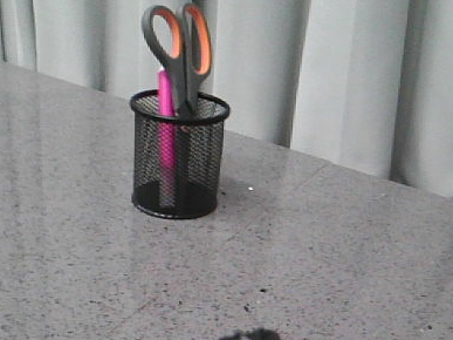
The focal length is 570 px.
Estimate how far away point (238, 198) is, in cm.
57.5
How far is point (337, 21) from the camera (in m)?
0.642
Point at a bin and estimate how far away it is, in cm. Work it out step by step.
Pixel: (178, 155)
Edge pixels: (134, 153), (220, 157)
Apparent size = sqrt((220 - 134)^2 + (157 - 153)^2) = 86 px
Physical size ≈ 7.7 cm
Distance from the camera = focal length * physical size / apparent size = 570 * 7.7 / 86 = 51.0 cm
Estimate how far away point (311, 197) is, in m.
0.600
